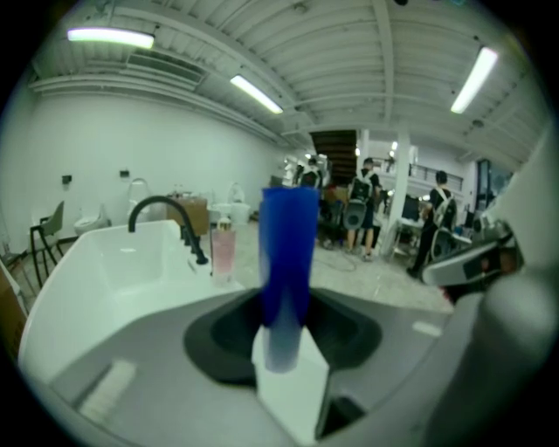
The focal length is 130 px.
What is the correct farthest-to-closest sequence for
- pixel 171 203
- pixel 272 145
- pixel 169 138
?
pixel 272 145 > pixel 169 138 > pixel 171 203

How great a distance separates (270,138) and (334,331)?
4460 millimetres

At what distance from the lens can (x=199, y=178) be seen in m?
2.470

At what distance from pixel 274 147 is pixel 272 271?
4.796 meters

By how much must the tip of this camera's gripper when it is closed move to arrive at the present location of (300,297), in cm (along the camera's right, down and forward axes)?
(0.4, -1.1, -3.9)

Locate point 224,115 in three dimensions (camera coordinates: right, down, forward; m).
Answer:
(-1.217, -2.392, 2.272)

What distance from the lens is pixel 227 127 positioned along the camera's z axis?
262.0 centimetres

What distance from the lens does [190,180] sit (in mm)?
2335

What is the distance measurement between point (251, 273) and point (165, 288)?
2.693 feet

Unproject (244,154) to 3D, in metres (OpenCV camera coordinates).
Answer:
(-0.968, -1.883, 3.200)

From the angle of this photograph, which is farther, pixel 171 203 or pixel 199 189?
pixel 199 189

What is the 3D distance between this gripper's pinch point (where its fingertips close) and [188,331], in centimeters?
8.5

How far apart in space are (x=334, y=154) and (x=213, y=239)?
4.234 metres

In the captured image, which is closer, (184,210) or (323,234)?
(184,210)

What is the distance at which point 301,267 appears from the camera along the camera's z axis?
0.222 ft

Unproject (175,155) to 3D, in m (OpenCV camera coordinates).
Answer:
(-2.007, -1.312, 1.945)

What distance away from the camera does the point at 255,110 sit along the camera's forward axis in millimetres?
2542

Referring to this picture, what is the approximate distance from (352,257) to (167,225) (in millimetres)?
2438

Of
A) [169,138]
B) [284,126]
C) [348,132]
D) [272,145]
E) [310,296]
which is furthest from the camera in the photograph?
[272,145]

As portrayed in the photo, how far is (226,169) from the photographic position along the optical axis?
293.6cm

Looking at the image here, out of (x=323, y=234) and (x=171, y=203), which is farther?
(x=323, y=234)

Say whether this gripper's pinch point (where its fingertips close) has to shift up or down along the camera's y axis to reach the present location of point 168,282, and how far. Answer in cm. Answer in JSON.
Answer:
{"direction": "down", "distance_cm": 39.3}

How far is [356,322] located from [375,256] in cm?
278.7

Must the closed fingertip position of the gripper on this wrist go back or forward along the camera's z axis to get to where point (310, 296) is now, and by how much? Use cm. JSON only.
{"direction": "back", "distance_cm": 3.4}

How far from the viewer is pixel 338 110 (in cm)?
220.1

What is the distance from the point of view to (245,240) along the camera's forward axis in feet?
7.168

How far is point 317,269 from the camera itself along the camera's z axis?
5.167 feet
